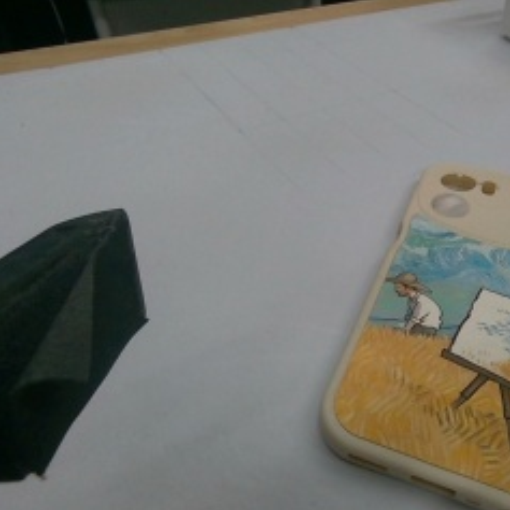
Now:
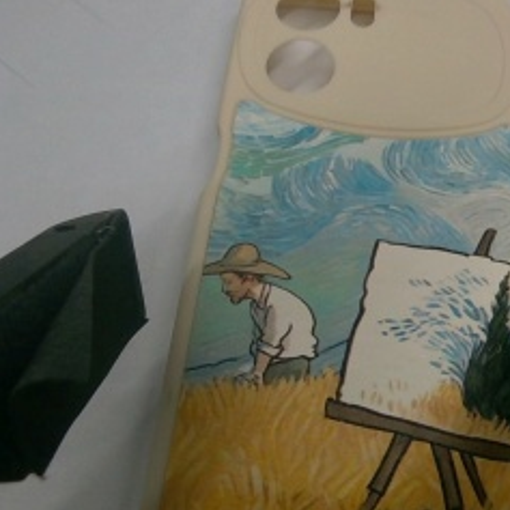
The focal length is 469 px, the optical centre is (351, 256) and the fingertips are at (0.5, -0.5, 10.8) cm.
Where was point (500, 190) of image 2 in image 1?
out of view
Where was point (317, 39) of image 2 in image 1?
[461, 196]
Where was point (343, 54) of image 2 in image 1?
[475, 205]
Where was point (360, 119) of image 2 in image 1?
[480, 234]
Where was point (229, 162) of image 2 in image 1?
[406, 238]
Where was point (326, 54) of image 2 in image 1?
[465, 203]
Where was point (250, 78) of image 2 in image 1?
[422, 206]
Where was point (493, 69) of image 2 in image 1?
out of view
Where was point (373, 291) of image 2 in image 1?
[476, 308]
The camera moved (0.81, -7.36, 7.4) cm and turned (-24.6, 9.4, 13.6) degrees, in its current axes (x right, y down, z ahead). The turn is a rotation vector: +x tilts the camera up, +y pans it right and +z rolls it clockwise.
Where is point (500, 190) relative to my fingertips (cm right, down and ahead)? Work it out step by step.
In image 1: out of view, so can't triangulate
Depth by eye ≈ 11.6 cm
Right of the camera = (x - centre x) * depth / focal length = (500 - 351) * 11.6 / 469 = 3.7 cm
Down from the camera = (y - centre y) * depth / focal length = (190 - 256) * 11.6 / 469 = -1.6 cm
From the fingertips = (right, down, depth) - fingertips = (3.7, -1.6, 11.6) - (0.5, -0.5, 10.8) = (3.2, -1.1, 0.8) cm
Between the fingers? maybe
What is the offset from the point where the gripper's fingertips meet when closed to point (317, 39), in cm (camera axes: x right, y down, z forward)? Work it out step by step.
In image 1: (461, 196)
Lens distortion: small
Without the rotation = (461, 196) rotated by (24.6, -9.4, -13.6) degrees = (348, -50)
Disparity in y = -50 - 39 = -89 px
Pixels from centre = -50 - 256 = -306 px
Depth = (focal length * move down - pixels from centre * move ahead) / disparity = (469 * (-7.36) - (-306) * 7.4) / (-89) = (-3451.84 - (-2264.4)) / (-89) = -1187.44 / (-89) = 13.3 cm
Right of the camera = (x - centre x) * depth / focal length = (317 - 351) * 13.3 / 469 = -1.0 cm
Down from the camera = (y - centre y) * depth / focal length = (39 - 256) * 13.3 / 469 = -6.2 cm
From the fingertips = (right, down, depth) - fingertips = (-1.0, -6.2, 13.3) - (0.5, -0.5, 10.8) = (-1.5, -5.7, 2.5) cm
Between the fingers? no
